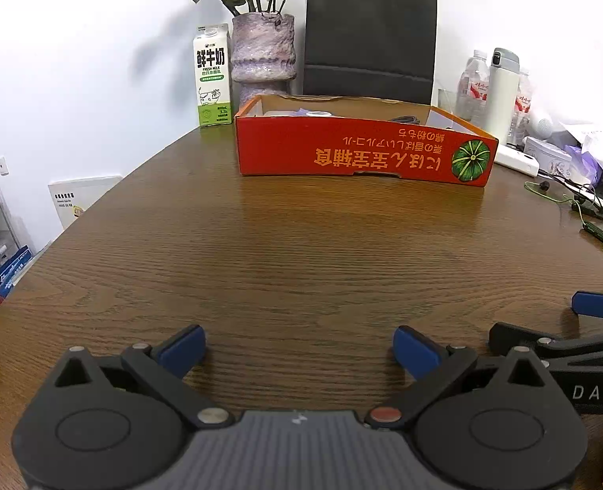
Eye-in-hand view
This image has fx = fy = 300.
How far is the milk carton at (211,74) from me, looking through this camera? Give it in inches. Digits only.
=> 20.3
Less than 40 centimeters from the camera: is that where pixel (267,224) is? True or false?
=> true
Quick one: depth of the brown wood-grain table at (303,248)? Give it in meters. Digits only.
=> 0.222
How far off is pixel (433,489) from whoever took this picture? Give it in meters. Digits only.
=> 0.034
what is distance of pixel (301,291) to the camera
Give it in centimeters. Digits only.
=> 18.4
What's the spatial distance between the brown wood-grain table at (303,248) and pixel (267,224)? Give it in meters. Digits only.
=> 0.047
